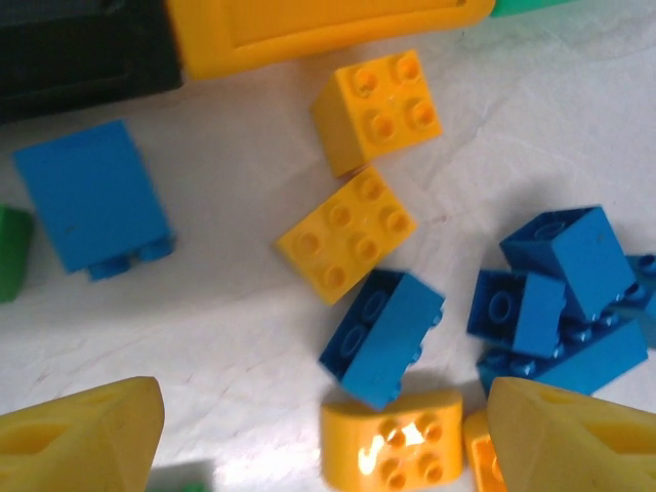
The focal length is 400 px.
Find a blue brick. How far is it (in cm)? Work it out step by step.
Location: (381, 336)
Endpoints: (349, 393), (417, 279)
Size in pixels = sqrt((417 - 349)**2 + (393 - 279)**2) = 133 px
Physical size ~ 4.7 cm
Distance from the camera = focal length * physical size / size in pixels = 400 * 4.7 / 133 = 14.1 cm
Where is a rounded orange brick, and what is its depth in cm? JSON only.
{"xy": [391, 441], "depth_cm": 15.6}
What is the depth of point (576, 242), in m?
0.17
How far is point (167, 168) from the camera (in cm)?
15.5
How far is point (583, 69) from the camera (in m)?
0.21
